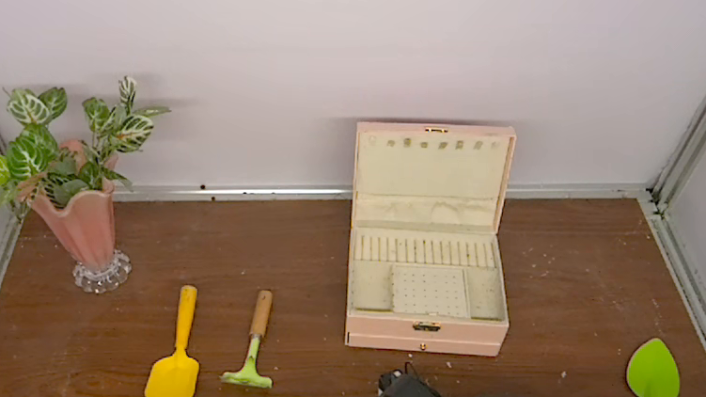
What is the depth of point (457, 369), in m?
1.009
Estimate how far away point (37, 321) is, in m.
1.079
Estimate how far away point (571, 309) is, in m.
1.080
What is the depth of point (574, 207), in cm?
123.8
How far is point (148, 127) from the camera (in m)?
0.939
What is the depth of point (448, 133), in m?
0.981
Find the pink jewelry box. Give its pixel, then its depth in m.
(429, 265), 1.049 m
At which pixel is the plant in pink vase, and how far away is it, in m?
(73, 184), 0.966 m
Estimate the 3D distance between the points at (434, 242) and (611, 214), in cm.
37.3
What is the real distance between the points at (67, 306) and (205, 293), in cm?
22.5
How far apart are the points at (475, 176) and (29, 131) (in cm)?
63.6
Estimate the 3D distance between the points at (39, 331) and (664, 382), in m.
0.944
